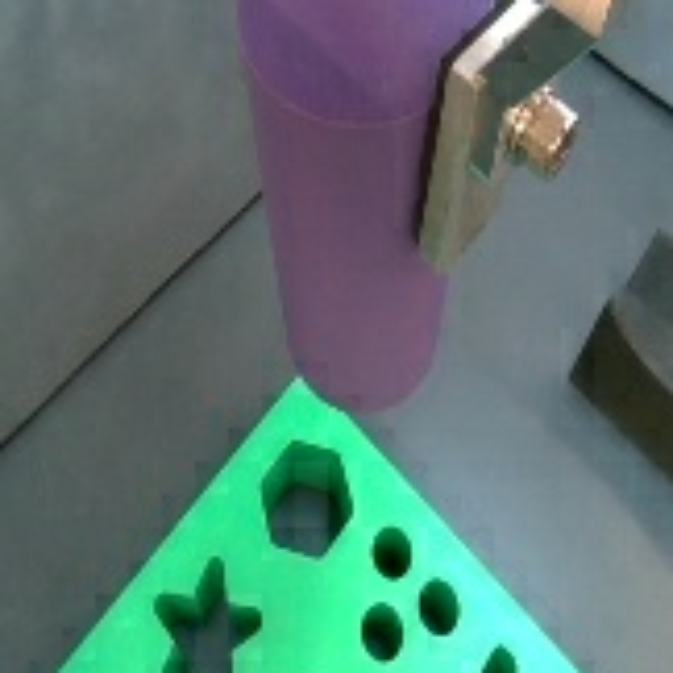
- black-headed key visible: no
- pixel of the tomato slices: no tomato slices visible
- the tall matte purple cylinder at pixel [351, 168] camera distance (inches): 5
